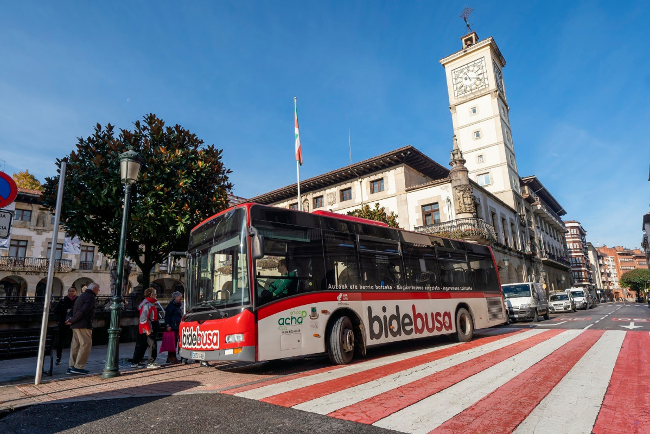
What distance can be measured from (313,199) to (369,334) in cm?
2811

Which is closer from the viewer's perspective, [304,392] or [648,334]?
[304,392]

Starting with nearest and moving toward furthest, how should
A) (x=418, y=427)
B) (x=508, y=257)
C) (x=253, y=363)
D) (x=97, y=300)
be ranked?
(x=418, y=427)
(x=253, y=363)
(x=97, y=300)
(x=508, y=257)

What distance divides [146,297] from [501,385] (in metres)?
7.44

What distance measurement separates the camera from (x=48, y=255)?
3231 centimetres

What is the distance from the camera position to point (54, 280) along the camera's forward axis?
32656 mm

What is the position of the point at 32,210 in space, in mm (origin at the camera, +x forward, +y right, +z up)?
(31781, -25175, 584)

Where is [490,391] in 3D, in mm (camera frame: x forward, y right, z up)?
(4629, 2073, -2189)

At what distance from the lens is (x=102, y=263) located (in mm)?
34469

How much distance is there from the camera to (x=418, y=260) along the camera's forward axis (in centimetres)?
969

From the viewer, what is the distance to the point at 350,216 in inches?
348

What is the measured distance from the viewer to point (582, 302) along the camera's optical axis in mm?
32969

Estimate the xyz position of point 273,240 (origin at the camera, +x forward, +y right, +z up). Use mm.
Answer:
(6887, -957, -431)

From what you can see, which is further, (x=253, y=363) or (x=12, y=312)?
(x=12, y=312)

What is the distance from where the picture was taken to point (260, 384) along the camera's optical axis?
18.8ft

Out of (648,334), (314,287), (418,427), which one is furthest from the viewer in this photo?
(648,334)

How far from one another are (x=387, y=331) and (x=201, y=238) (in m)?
4.62

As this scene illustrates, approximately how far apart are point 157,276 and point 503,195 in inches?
1433

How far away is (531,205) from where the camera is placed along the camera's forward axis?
43969mm

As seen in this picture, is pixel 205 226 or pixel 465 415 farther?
pixel 205 226

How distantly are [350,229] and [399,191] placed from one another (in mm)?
22316

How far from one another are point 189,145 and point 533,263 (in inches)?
1529

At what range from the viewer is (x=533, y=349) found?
27.1ft
